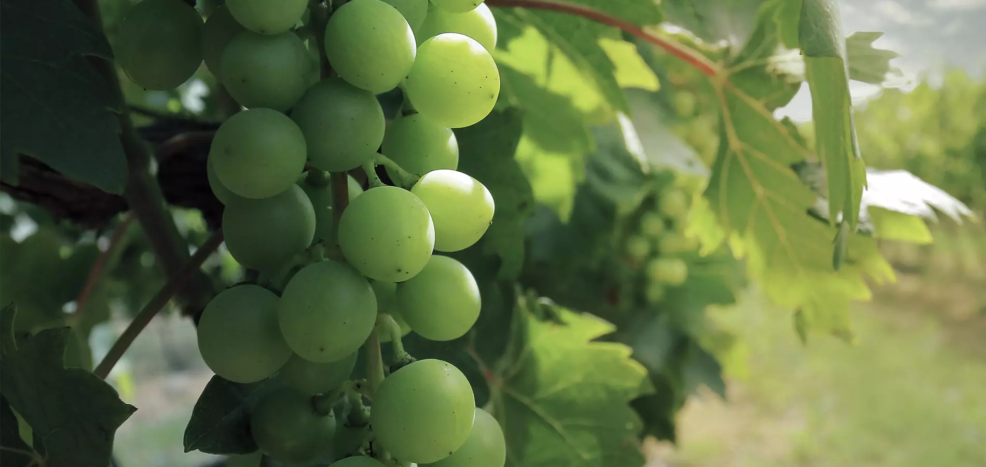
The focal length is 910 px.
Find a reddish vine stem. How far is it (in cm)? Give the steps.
Position in the image: (158, 303)
Edges: (97, 374), (221, 231)
Apparent size = √((221 - 97)² + (374 - 231)²) = 189 px
Real size ≈ 3.8 cm
Distance = focal length × real size / apparent size = 910 × 3.8 / 189 = 18.3 cm
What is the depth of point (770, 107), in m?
0.25
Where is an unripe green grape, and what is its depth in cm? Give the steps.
Position in the image: (423, 411)
Edges: (381, 445), (464, 378)
Apparent size = √((464 - 381)² + (445 - 378)²) = 107 px
Real size ≈ 1.6 cm
Distance = focal length × real size / apparent size = 910 × 1.6 / 107 = 13.6 cm
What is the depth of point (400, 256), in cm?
13.7
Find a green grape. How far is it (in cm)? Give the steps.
Position in the image: (326, 311)
Edges: (303, 357), (350, 266)
Apparent size = √((350 - 303)² + (357 - 266)²) = 102 px
Real size ≈ 1.5 cm
Distance = focal length × real size / apparent size = 910 × 1.5 / 102 = 13.4 cm
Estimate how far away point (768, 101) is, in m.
0.25
